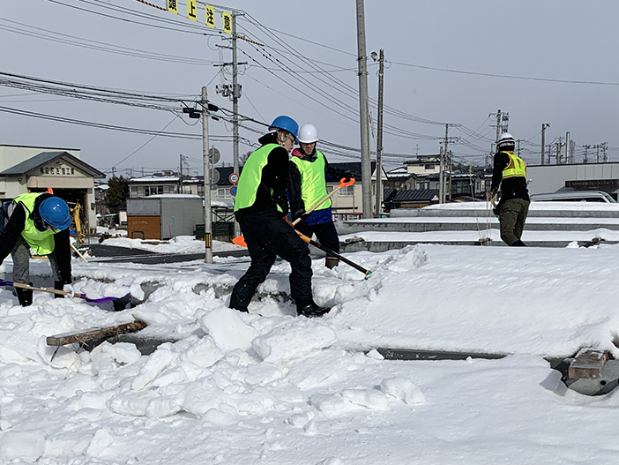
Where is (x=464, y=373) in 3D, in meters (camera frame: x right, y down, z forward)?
(0.92, 0.84, 4.01)

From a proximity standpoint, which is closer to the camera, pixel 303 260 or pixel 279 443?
pixel 279 443

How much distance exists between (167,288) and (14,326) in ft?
5.11

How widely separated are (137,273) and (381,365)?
3.54 meters

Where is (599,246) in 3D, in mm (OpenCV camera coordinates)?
(2646, 136, 6353)

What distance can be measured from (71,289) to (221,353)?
263cm

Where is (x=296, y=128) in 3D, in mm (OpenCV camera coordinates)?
(-108, -837, 5451)

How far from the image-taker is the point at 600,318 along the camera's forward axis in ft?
14.5

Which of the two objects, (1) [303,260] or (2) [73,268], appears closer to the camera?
(1) [303,260]

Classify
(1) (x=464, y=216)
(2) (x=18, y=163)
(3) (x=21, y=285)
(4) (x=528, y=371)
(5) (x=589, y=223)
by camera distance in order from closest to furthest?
(4) (x=528, y=371), (3) (x=21, y=285), (5) (x=589, y=223), (1) (x=464, y=216), (2) (x=18, y=163)

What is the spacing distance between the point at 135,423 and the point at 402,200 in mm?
57057

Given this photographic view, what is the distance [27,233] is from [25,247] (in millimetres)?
217

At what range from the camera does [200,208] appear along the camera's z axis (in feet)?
128

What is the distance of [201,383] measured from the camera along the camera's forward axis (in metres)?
3.80

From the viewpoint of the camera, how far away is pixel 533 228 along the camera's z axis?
1035 cm

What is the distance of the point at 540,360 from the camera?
13.6 feet

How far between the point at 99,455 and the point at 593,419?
245 cm

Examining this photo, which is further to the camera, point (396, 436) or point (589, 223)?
point (589, 223)

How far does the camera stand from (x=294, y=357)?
14.3 ft

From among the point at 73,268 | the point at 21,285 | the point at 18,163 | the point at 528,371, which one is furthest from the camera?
the point at 18,163

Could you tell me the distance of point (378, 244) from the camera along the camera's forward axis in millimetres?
8375

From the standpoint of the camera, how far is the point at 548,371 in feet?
13.0

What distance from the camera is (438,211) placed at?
49.4 feet
